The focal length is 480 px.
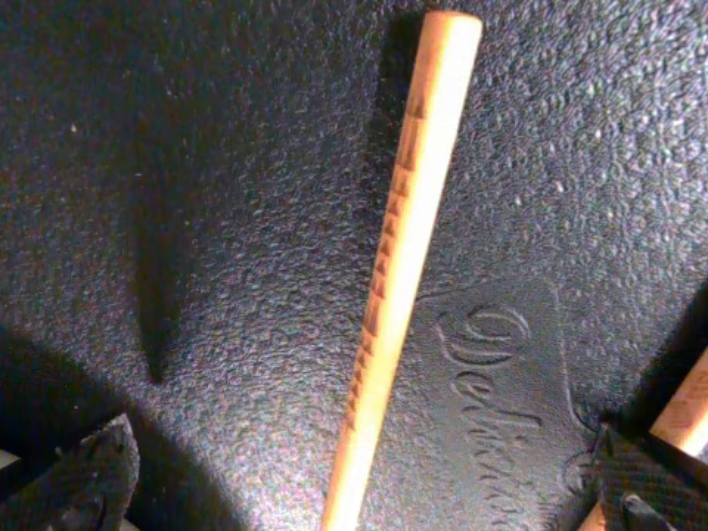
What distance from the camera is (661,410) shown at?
9.2 cm

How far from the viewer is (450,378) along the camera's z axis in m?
0.095

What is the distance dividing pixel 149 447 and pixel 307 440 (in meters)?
0.039

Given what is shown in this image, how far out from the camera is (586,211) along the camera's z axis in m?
0.078

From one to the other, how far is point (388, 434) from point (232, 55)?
7.9 centimetres

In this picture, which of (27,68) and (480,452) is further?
(480,452)

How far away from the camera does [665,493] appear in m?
0.072

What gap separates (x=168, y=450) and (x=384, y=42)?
0.327ft

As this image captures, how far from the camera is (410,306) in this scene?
0.082 metres

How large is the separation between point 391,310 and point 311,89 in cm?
3.8

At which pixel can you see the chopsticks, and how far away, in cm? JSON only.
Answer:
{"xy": [398, 252], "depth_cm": 7.7}

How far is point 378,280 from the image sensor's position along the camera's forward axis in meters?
0.081

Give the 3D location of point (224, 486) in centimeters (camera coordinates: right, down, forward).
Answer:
(-3.1, 5.3, 11.6)

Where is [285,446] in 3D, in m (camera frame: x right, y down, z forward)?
(-0.015, 0.041, 0.108)

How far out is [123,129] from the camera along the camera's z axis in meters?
0.081

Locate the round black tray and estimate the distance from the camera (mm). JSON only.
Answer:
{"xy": [112, 176], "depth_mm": 85}

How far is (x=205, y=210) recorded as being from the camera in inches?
3.37

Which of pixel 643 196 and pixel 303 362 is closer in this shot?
pixel 643 196
